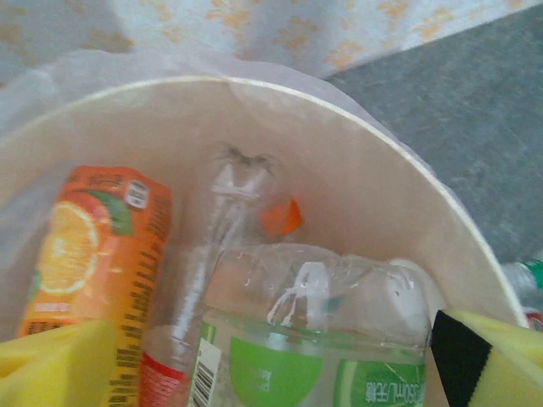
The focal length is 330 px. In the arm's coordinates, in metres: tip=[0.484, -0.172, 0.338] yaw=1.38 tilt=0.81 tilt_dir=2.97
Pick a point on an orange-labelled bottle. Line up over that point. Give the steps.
Orange-labelled bottle: pixel (94, 255)
Where the gripper would land: (272, 327)
Gap right in the image ~ -0.084 m
Gap up in the image ~ 0.033 m
Image right, in the arm's axes = (cos(yaw), sin(yaw)) = (cos(1.38), sin(1.38)) = (0.190, 0.982)
Image up, in the arm's axes = (-sin(yaw), cos(yaw)) = (-0.982, 0.190)
Move = gap right * image right + gap up * image up = -0.084 * (0.190, 0.982) + 0.033 * (-0.982, 0.190) = (-0.048, -0.076) m
New position = tip + move = (0.484, -0.172) + (-0.048, -0.076) = (0.436, -0.248) m
Distance to move = sqrt((-0.048)**2 + (-0.076)**2) = 0.090 m
Lined up to begin with (within 0.02 m)? 0.090 >= 0.02, so no
